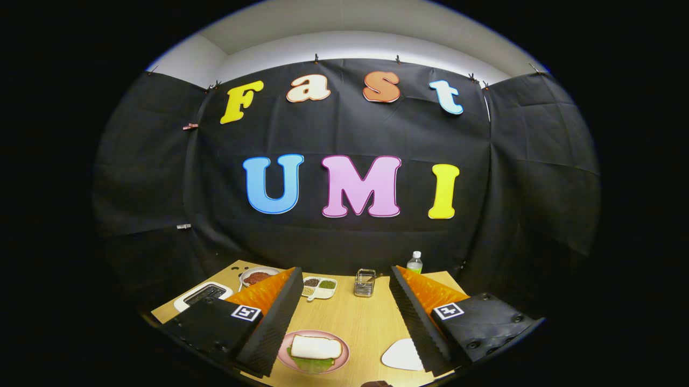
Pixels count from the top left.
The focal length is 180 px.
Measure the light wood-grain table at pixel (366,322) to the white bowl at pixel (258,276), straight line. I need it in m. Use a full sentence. A string stretched from the light wood-grain table at pixel (366,322) to the white bowl at pixel (258,276) would measure 0.518 meters.
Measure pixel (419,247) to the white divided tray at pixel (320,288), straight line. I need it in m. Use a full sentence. A string stretched from pixel (419,247) to the white divided tray at pixel (320,288) would measure 0.522 meters.
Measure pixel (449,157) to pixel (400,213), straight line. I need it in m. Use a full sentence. A string stretched from pixel (449,157) to pixel (400,213) would measure 0.412 meters.
